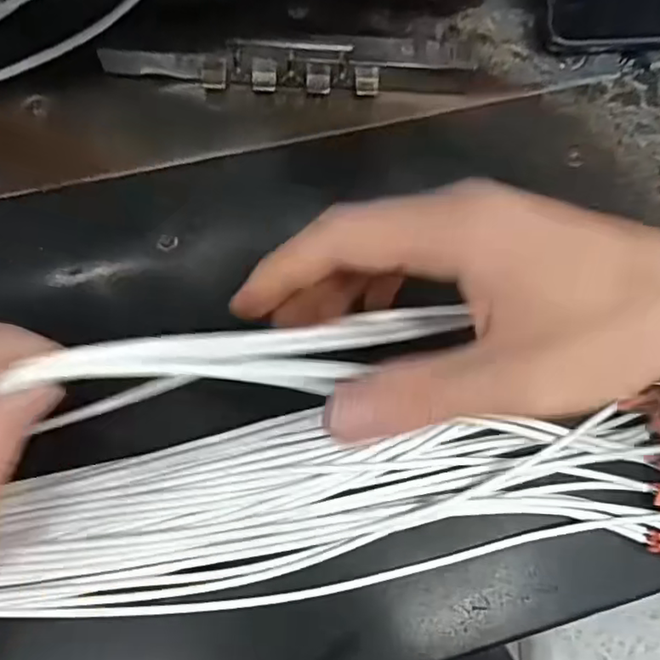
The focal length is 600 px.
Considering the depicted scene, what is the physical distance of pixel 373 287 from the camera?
270 millimetres

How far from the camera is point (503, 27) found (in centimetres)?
34.3

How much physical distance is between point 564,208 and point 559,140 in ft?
0.548

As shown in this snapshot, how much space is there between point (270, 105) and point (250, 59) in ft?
0.070

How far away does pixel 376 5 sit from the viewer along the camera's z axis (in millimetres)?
334

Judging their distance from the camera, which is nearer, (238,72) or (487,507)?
(487,507)

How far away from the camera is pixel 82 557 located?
0.794ft

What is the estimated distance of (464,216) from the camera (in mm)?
181

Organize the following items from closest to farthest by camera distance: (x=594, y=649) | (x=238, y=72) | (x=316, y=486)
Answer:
(x=316, y=486)
(x=238, y=72)
(x=594, y=649)

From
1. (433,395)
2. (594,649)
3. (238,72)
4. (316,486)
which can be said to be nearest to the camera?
(433,395)

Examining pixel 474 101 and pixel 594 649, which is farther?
pixel 594 649

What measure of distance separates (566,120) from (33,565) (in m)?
0.331

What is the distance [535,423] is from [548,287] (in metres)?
0.106

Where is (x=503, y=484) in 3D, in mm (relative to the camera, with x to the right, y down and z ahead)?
(80, 72, 268)

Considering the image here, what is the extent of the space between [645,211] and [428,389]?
211 millimetres

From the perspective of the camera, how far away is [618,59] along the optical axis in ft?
1.133

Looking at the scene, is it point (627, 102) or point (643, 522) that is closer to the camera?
point (643, 522)

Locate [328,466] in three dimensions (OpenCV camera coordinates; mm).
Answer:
(0, 63, 264)

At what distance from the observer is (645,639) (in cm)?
83.9

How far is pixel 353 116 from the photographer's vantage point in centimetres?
32.6

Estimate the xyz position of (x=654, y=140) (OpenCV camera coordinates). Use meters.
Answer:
(0.172, -0.096, 0.333)

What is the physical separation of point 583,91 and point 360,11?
0.123 meters

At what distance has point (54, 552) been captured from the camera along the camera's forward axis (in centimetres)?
23.7
